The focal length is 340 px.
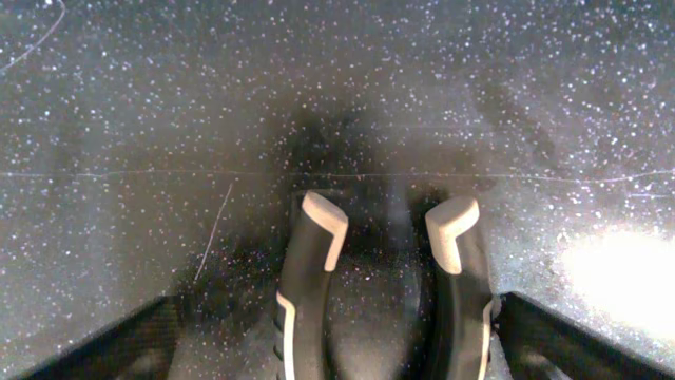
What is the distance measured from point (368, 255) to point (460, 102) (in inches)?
1.91

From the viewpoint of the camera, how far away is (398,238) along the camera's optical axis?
96mm

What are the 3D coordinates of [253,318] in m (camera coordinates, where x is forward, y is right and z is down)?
(0.097, -0.022, 0.036)

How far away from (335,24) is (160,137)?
2.13 inches

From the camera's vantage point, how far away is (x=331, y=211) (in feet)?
0.270

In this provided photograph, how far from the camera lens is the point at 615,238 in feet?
0.325

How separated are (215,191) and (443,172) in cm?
6.2

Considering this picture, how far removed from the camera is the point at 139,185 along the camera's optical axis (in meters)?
0.090

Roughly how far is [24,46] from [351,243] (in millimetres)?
97

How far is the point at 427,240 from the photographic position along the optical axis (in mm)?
96

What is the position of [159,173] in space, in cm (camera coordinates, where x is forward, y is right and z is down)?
(9.0, -4.5, -0.5)

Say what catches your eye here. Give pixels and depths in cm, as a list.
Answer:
- pliers [308,285]: 8.1 cm

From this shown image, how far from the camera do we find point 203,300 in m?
0.095

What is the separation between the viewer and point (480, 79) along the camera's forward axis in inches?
3.59

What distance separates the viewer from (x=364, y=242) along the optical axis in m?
0.095
